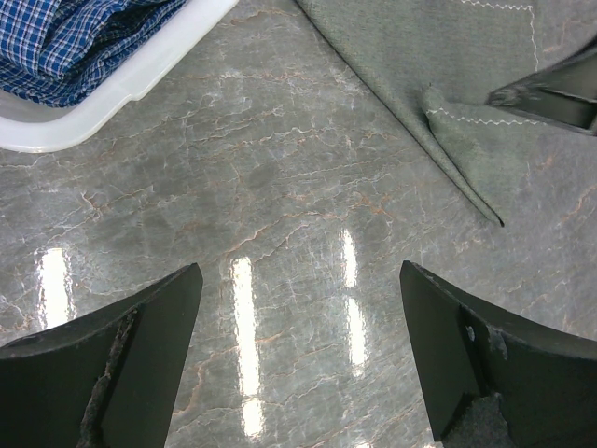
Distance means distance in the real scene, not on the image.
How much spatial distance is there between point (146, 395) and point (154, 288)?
0.03 m

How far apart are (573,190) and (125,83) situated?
0.69 m

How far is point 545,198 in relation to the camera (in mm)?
565

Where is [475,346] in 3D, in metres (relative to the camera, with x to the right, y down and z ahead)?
(0.040, 0.028, 0.084)

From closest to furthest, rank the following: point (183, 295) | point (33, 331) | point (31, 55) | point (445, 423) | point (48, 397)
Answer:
point (48, 397), point (445, 423), point (183, 295), point (31, 55), point (33, 331)

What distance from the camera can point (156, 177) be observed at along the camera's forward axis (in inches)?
11.68

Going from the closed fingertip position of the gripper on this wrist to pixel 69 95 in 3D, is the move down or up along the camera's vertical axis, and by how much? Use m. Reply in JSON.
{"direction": "up", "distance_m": 0.097}

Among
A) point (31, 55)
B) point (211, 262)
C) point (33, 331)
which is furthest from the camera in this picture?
point (211, 262)

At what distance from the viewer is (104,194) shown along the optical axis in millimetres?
279

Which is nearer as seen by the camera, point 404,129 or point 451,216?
point 404,129

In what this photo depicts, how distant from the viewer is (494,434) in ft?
0.26

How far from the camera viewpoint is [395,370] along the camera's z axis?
1.358 feet

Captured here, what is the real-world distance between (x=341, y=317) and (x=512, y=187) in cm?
32.8

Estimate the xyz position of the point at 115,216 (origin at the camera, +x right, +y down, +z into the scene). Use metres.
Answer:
(-0.146, -0.007, 0.282)

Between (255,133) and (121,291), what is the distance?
0.576ft

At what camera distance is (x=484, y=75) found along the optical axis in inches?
19.49

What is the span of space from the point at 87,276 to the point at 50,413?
240mm

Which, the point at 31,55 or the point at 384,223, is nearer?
the point at 31,55

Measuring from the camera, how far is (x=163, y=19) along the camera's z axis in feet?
0.82

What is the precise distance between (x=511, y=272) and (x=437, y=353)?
488mm

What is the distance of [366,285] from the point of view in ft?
1.30

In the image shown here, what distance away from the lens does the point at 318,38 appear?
1.221ft

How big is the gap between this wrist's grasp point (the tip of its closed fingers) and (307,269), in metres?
0.21

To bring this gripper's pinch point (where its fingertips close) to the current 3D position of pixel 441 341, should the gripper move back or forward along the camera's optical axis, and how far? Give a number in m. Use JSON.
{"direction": "back", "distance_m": 0.045}

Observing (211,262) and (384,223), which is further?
(384,223)

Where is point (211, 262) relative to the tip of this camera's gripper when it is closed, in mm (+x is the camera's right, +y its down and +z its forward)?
(-78, 14, 167)

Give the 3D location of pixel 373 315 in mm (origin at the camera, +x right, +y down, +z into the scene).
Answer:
(76, 98, 400)
